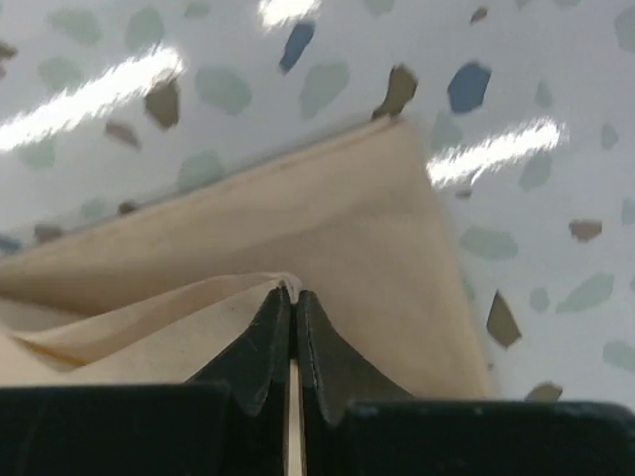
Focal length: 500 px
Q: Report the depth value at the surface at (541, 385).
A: 20.5 centimetres.
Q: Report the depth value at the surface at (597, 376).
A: 20.1 centimetres.
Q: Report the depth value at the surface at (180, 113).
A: 16.0 centimetres.
